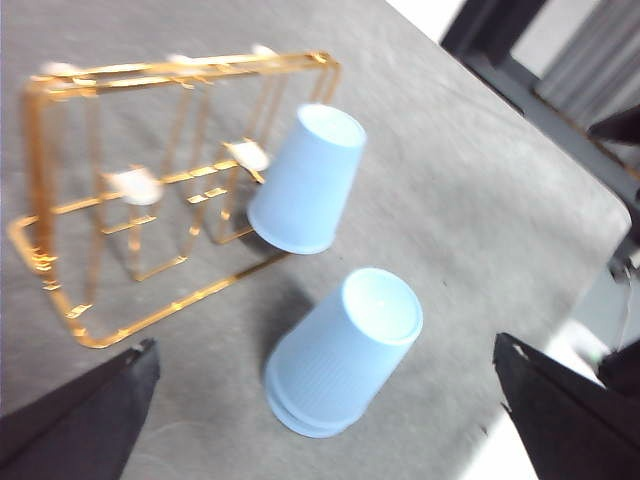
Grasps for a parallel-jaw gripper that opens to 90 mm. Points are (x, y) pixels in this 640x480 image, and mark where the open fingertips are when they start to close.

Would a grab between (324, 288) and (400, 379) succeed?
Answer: Yes

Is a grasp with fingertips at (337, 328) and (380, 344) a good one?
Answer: No

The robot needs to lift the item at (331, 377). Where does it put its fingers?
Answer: [[309, 292], [404, 383]]

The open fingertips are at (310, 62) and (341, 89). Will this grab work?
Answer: No

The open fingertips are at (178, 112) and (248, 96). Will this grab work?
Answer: No

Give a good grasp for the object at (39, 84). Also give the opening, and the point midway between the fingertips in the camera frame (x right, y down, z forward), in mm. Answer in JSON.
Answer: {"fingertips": [[198, 87], [229, 120]], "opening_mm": 37, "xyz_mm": [-79, -95, 317]}

